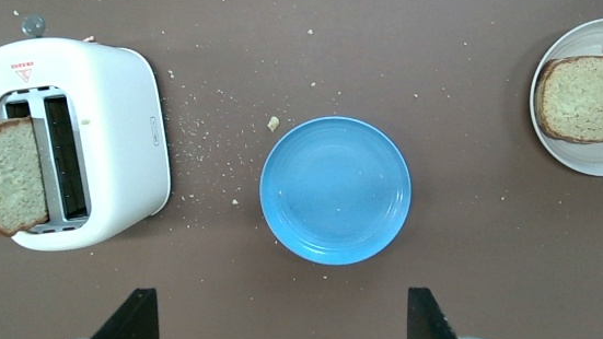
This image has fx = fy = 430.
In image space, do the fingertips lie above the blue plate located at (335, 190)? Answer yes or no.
no
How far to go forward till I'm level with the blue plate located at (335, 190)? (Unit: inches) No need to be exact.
16 inches
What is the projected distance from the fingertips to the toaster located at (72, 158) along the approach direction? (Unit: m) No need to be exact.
0.28 meters
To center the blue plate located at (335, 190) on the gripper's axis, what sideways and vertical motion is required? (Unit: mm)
42 millimeters right / 46 millimeters down
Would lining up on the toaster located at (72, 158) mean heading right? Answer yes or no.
no
